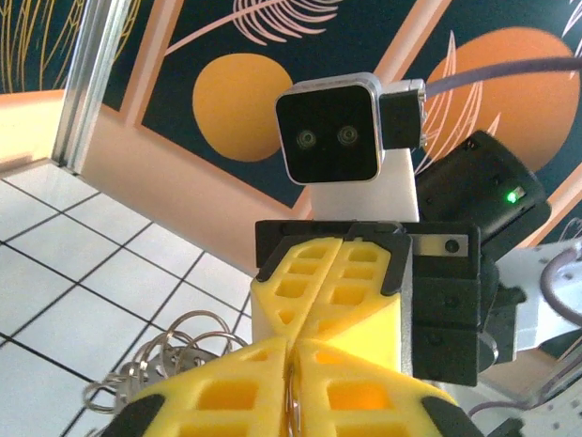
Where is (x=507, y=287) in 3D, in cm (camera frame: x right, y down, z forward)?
(15.2, 4.8, 26.0)

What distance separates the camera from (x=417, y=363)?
16.0cm

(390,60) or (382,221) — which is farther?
(390,60)

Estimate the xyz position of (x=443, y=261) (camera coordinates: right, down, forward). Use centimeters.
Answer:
(6.7, 1.9, 16.3)

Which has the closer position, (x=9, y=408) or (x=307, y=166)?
(x=307, y=166)

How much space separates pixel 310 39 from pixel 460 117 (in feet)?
0.856

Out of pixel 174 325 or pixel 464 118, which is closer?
pixel 174 325

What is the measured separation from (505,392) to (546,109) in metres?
0.539

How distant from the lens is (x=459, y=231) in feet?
0.531

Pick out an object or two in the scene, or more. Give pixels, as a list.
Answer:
- thin wire ring [292,394]

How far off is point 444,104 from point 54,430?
0.623 m

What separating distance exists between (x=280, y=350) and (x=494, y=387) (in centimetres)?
81.5

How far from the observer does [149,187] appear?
69.8cm

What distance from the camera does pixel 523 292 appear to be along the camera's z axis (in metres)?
0.255

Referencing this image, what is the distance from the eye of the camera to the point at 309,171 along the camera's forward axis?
168 millimetres

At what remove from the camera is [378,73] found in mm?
569

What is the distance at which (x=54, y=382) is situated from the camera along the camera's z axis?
34.5cm

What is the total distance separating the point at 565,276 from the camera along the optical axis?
25.9 cm
